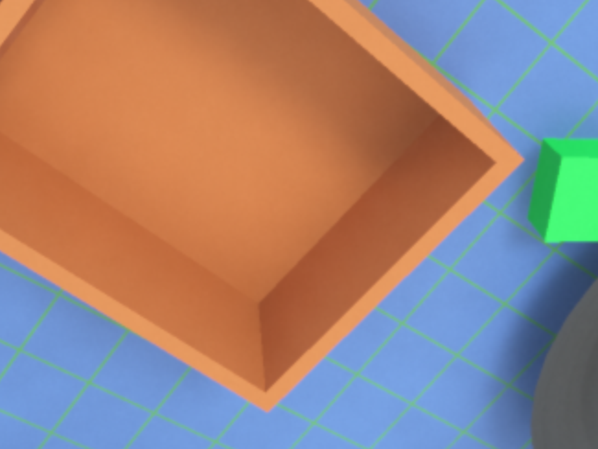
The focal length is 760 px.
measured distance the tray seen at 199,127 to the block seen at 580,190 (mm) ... 124
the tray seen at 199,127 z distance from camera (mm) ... 238
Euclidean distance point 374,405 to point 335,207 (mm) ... 90
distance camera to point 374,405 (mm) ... 302
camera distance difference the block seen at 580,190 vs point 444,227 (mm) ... 37
